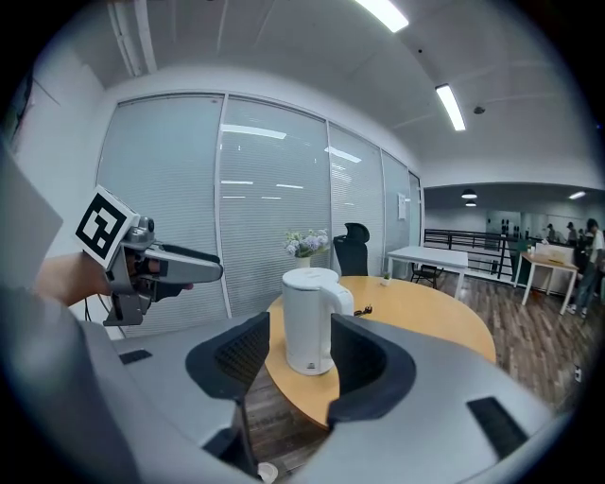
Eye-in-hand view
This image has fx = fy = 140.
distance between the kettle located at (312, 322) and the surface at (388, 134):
122.5 in.
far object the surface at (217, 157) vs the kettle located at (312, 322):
The surface at (217, 157).
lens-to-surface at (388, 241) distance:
81.0 in.
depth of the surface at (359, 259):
43.1 in.
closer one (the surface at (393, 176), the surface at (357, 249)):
The surface at (357, 249).
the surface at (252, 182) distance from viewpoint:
42.4 in.
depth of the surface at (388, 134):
77.2 in.
